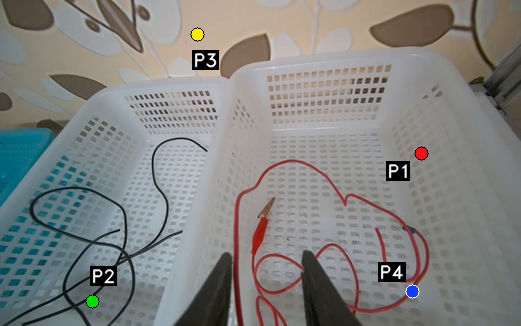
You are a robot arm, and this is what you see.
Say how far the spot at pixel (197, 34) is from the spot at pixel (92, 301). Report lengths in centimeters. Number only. 38.1
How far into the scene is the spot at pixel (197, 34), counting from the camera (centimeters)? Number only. 27.8
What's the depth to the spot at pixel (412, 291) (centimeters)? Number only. 19.0
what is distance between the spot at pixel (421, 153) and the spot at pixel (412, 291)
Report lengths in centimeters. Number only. 14.2
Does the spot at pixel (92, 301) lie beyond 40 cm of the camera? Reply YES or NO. NO
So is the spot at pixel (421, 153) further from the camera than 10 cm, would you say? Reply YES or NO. YES
